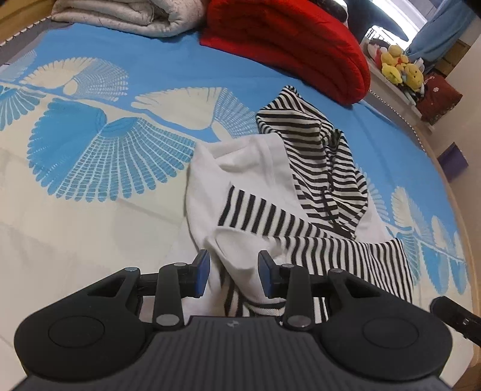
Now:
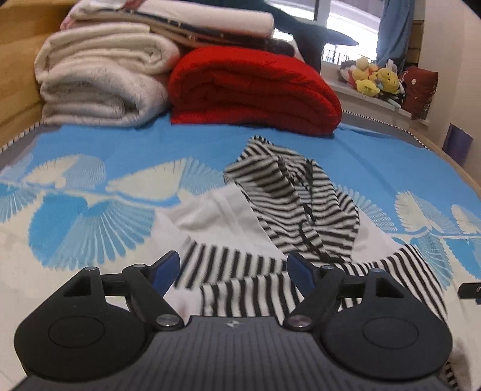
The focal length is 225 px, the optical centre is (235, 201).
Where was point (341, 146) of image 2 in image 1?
[358, 120]
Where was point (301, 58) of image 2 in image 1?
[347, 25]
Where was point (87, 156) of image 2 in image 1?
[105, 61]
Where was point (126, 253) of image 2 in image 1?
[156, 186]
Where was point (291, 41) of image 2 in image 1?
[345, 7]
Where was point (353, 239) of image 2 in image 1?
[360, 218]
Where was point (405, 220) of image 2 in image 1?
[396, 214]
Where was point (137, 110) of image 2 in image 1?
[168, 22]
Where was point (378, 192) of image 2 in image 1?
[381, 179]
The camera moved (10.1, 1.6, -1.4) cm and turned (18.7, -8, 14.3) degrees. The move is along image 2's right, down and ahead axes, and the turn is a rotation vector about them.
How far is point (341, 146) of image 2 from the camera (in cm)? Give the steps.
Match in image 1: (358, 120)
Lens distortion: too large to triangulate
Depth by eye ≈ 68.7 cm
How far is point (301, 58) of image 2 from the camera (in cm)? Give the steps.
Match in image 1: (347, 25)
Lens distortion: too large to triangulate
Depth by eye ≈ 73.0 cm
